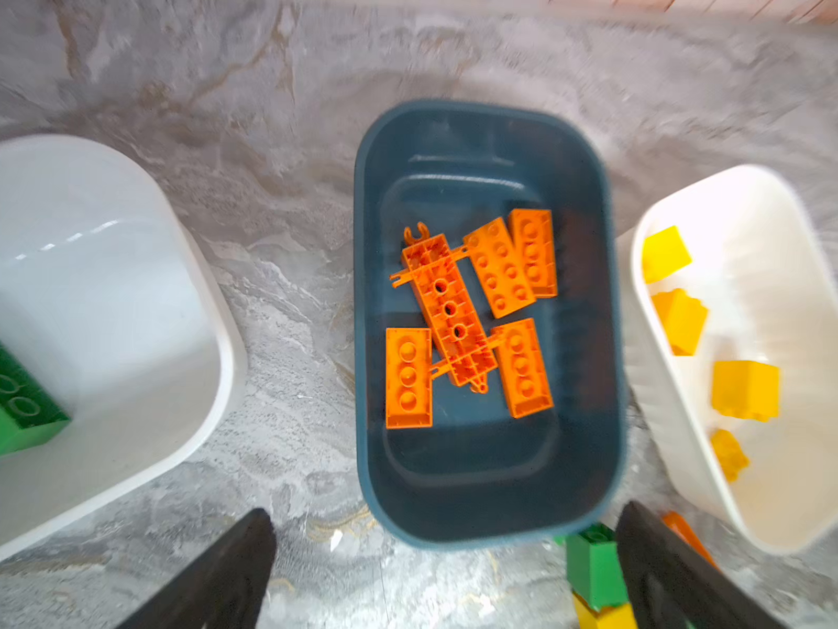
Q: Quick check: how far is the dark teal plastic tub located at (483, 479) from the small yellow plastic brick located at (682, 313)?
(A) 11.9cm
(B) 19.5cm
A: (B)
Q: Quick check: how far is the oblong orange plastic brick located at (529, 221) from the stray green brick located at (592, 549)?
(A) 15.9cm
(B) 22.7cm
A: (B)
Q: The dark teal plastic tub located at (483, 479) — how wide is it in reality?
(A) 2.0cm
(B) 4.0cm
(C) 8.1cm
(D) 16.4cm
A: (D)
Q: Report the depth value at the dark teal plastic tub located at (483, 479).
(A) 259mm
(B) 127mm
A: (A)
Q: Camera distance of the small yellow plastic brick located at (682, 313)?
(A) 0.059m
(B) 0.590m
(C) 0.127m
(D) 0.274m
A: (D)
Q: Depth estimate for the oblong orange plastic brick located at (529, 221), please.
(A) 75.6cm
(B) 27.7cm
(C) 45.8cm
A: (B)
